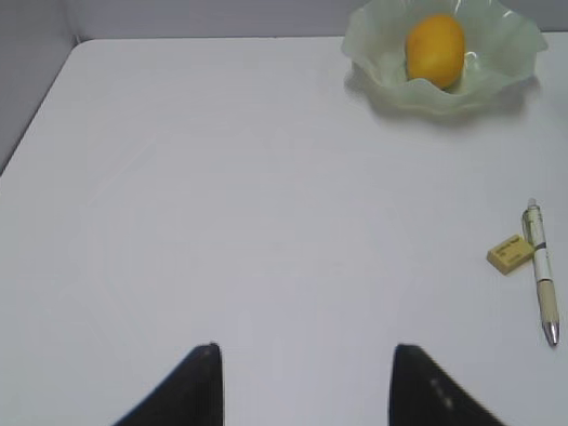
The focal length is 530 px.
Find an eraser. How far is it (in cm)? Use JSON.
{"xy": [509, 254], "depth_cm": 42.8}
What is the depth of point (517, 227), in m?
0.462
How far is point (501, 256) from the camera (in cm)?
42.7
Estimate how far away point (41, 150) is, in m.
0.552
